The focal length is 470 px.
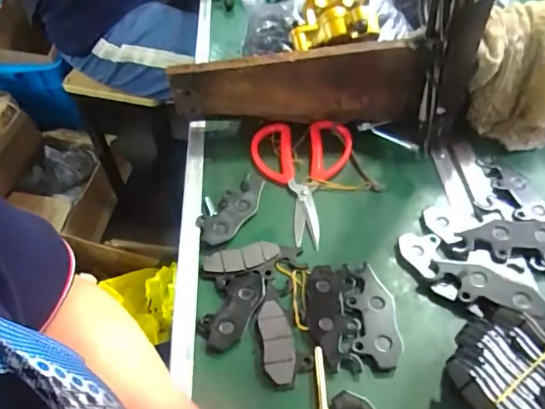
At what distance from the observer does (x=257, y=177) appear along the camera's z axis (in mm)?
507

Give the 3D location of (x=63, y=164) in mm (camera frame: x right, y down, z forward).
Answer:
(-628, -120, 1381)

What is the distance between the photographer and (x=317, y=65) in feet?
1.61

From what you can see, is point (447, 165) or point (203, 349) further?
point (447, 165)

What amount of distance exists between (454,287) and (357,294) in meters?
0.08

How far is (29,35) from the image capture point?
1.60m

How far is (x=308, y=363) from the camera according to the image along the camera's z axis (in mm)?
375

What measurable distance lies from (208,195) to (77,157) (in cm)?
110.1

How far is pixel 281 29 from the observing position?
1.815 feet

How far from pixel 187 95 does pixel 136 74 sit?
0.48 metres

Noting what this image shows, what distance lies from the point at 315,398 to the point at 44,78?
145.8cm

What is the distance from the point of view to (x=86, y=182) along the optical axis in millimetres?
1423

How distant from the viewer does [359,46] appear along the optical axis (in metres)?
0.49

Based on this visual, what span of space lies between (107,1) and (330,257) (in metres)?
0.79

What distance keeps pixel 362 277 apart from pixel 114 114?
49.72 inches

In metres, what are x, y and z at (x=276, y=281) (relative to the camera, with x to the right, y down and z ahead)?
(0.003, 0.070, 0.425)

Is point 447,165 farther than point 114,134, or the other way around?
point 114,134

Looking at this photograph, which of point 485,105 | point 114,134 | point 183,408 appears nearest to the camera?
point 183,408

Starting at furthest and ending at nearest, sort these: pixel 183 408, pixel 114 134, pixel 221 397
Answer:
1. pixel 114 134
2. pixel 221 397
3. pixel 183 408

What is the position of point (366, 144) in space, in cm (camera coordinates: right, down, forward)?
(10.6, -6.8, 53.5)

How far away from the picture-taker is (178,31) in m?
0.92

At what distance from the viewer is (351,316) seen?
15.59 inches

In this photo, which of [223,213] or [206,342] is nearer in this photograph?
[206,342]
